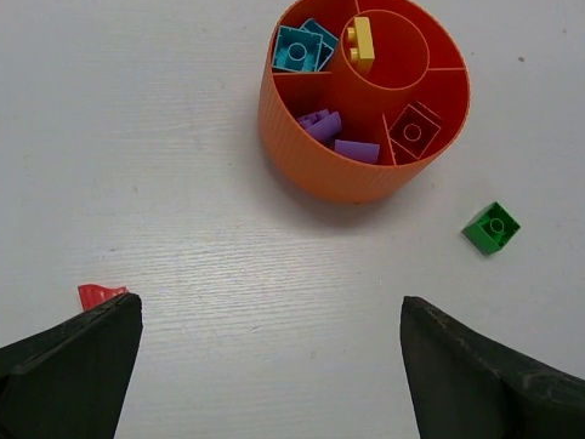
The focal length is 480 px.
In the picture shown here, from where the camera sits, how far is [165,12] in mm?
438

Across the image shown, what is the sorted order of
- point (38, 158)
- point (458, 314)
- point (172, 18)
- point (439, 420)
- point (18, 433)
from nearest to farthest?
1. point (18, 433)
2. point (439, 420)
3. point (38, 158)
4. point (458, 314)
5. point (172, 18)

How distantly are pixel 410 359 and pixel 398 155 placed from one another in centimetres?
25.1

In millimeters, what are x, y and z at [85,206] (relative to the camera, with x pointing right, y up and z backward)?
(-160, 10, -367)

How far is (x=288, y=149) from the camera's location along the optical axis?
0.347m

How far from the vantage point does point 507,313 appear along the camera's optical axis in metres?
0.408

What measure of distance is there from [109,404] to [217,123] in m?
0.320

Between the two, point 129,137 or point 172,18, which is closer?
point 129,137

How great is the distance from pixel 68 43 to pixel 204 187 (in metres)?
0.173

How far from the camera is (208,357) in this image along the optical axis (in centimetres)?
34.8

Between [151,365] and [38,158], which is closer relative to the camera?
[151,365]

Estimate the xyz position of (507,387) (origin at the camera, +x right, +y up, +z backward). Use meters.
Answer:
(0.035, -0.027, -0.076)

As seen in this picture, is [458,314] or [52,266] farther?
[458,314]

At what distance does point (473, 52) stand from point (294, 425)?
399mm

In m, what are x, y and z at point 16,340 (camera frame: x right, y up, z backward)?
(-0.195, -0.085, -0.327)

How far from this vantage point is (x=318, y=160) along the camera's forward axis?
0.331m

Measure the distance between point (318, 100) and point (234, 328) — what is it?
18.2cm

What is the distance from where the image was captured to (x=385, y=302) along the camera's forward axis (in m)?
0.389

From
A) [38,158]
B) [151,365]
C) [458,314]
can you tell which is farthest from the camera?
[458,314]

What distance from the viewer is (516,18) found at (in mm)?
522

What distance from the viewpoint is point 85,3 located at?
0.425 meters

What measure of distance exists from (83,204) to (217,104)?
0.140 meters

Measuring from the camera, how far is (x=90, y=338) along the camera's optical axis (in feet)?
0.362
